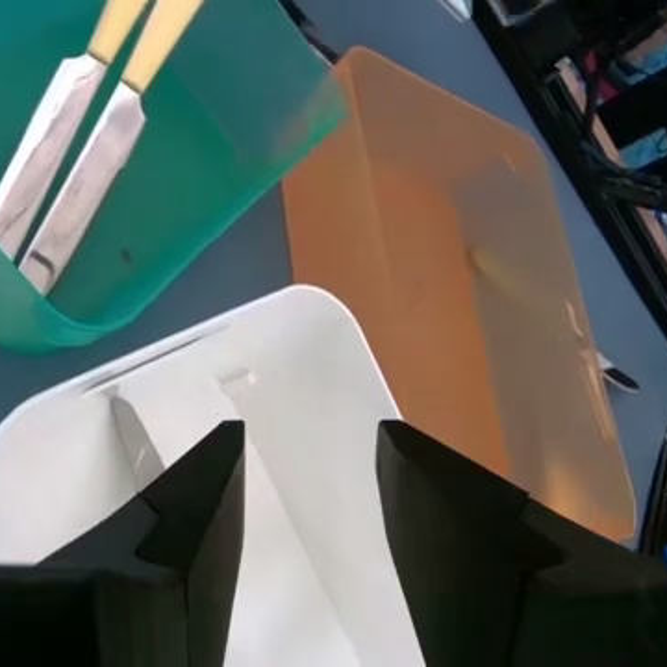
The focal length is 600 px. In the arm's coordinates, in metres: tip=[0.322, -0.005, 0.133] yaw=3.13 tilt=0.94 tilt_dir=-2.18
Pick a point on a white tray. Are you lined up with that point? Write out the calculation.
White tray: pixel (286, 373)
Going straight down, the gripper lands at: (45, 509)
Error right in the picture ≈ 0.071 m
Error up in the picture ≈ 0.052 m
Picture right, in the arm's axes = (cos(yaw), sin(yaw)) = (cos(3.13), sin(3.13)) = (-1.000, 0.012)
Picture up, in the arm's axes = (-sin(yaw), cos(yaw)) = (-0.012, -1.000)
Move = error right × picture right + error up × picture up = 0.071 × (-1.000, 0.012) + 0.052 × (-0.012, -1.000) = (-0.072, -0.051) m
Goal = tip + move = (0.322, -0.005) + (-0.072, -0.051) = (0.250, -0.056) m
Length of the move = √((-0.072)² + (-0.051)²) = 0.088 m
Lined up (within 0.02 m)? 0.088 ≥ 0.02, so no
